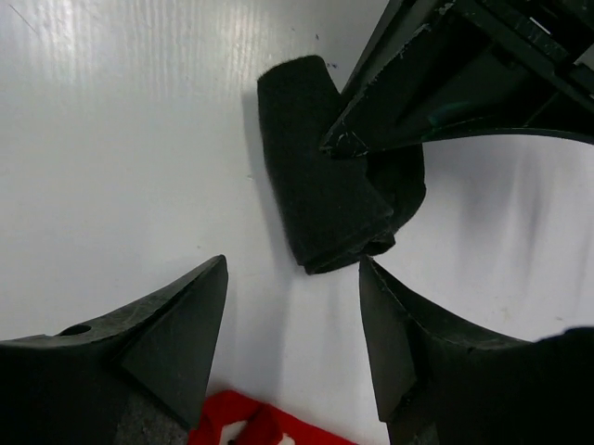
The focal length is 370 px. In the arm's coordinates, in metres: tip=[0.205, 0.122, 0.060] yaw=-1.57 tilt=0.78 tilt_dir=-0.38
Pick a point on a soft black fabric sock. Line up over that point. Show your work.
Soft black fabric sock: pixel (341, 213)
Spot straight below the gripper: (261, 239)
Error right in the picture ≈ 0.029 m
Error up in the picture ≈ 0.018 m
Picture right, in the arm's axes = (cos(yaw), sin(yaw)) = (cos(-1.57), sin(-1.57)) = (0.001, -1.000)
Picture up, in the arm's axes = (-sin(yaw), cos(yaw)) = (1.000, 0.001)
Move = error right · picture right + error up · picture up = 0.029 · (0.001, -1.000) + 0.018 · (1.000, 0.001) = (0.018, -0.029) m
New position = tip + move = (0.205, 0.122) + (0.018, -0.029) = (0.223, 0.093) m
Distance to move = √(0.018² + (-0.029)²) = 0.034 m
Already lined up (within 0.02 m)? 0.034 ≥ 0.02, so no
